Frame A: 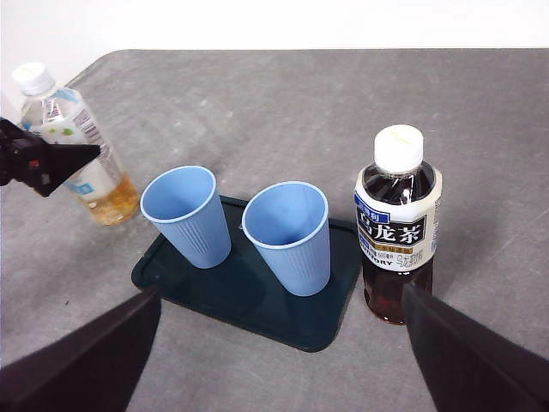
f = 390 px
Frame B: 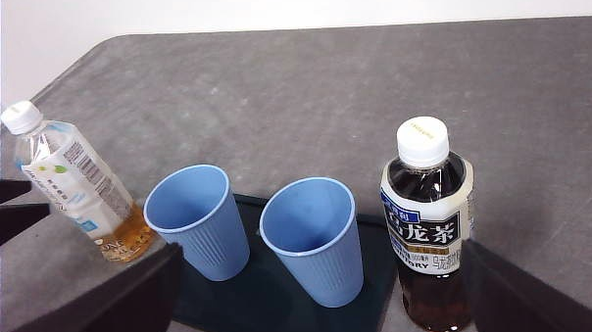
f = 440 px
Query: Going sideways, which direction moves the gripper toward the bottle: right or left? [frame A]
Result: left
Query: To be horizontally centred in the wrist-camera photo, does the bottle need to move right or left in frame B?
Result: right
